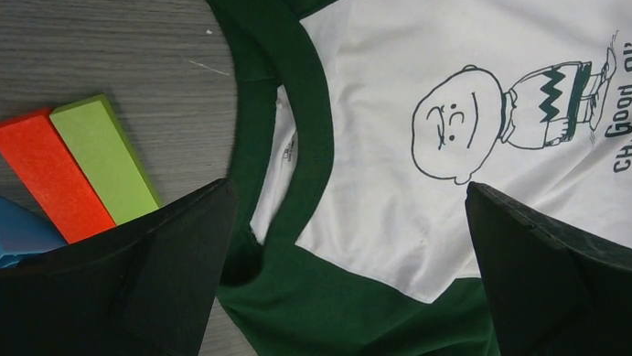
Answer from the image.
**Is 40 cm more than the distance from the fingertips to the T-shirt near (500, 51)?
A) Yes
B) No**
A

